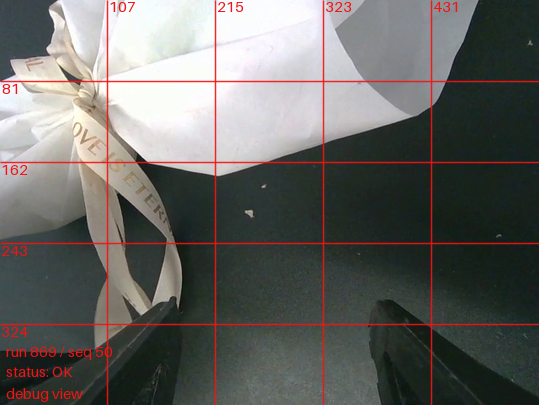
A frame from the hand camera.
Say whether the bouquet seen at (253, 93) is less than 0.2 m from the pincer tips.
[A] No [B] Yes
B
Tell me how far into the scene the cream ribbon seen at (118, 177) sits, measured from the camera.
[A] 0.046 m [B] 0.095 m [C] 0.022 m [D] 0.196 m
D
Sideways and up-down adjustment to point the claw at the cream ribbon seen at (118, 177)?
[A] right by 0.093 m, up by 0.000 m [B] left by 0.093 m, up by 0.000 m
B
